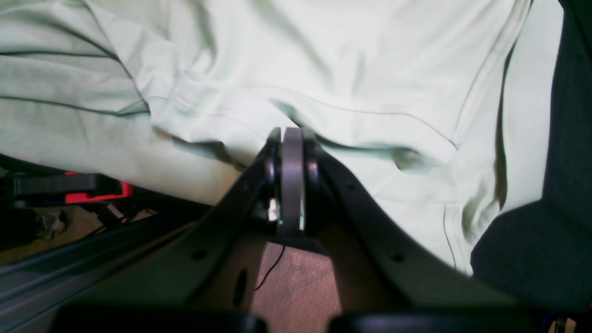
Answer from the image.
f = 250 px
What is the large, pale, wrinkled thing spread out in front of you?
It is a piece of light-coloured cloth, possibly a garment.
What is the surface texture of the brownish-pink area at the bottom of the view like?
Fine and speckled, like carpet
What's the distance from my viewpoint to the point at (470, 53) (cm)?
Approx. 20.4 cm
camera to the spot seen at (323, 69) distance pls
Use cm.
Approx. 20.6 cm
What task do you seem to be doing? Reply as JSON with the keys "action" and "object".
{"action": "handling or folding", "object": "pale cloth"}
